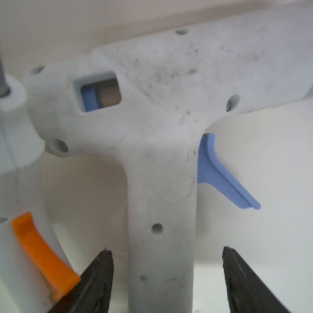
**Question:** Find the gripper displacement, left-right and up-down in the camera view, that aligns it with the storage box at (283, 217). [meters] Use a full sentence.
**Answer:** Lining up the fingers on the storage box at (283, 217) means moving them 0.075 m to the right and 0.008 m up.

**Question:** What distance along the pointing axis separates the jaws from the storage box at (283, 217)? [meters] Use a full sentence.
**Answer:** Counting only the direction the gripper points, the storage box at (283, 217) is ahead of the jaw tips by 0.019 m.

